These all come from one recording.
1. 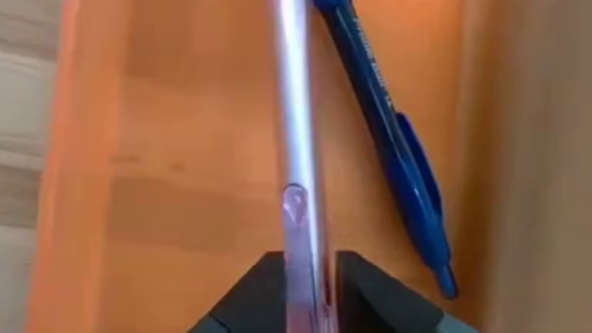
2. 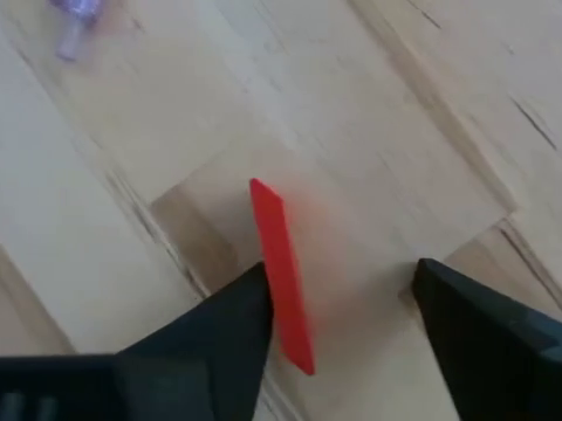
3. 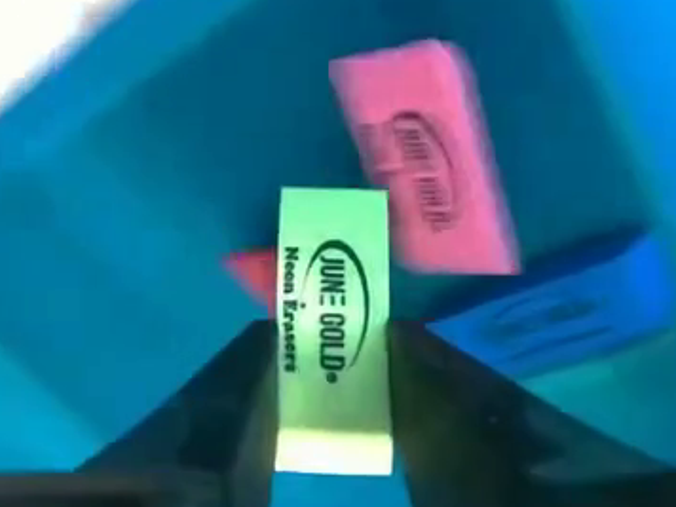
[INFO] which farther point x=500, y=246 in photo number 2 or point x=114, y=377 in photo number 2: point x=500, y=246 in photo number 2
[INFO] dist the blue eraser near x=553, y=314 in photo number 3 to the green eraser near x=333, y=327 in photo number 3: 5.6 cm
